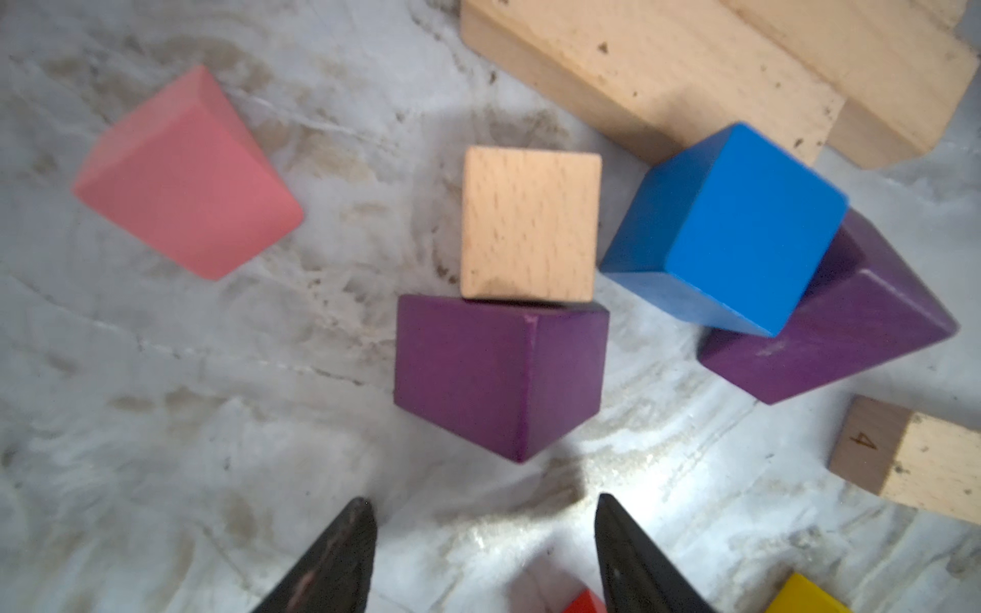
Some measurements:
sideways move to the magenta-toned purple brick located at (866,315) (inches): 3.1 to the right
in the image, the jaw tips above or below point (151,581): above
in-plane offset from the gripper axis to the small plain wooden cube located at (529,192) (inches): 0.4 to the right, 3.0 up
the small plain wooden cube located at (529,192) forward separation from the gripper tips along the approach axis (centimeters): 1.2
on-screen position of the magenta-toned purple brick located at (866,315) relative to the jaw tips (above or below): above
